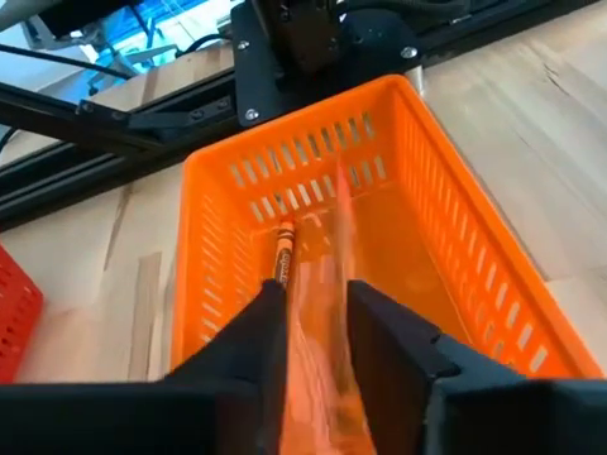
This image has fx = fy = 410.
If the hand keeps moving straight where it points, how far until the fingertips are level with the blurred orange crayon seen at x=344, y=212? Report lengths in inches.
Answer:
4.3
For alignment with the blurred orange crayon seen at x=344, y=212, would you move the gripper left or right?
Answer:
right
